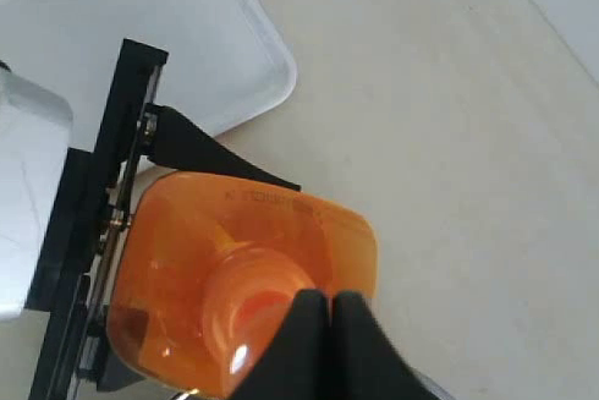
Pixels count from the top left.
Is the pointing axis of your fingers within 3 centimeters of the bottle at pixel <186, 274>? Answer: No.
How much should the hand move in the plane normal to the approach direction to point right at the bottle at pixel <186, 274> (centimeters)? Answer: Left 4.9 centimeters, then down 3.2 centimeters.
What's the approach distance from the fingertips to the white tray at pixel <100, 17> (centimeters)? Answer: About 35.6 centimeters.
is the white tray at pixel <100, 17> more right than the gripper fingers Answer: No.
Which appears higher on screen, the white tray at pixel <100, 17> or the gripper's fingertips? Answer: The white tray at pixel <100, 17>.
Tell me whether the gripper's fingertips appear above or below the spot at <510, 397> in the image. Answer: Above.
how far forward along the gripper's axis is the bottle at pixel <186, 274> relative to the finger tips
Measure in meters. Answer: About 0.082 meters.
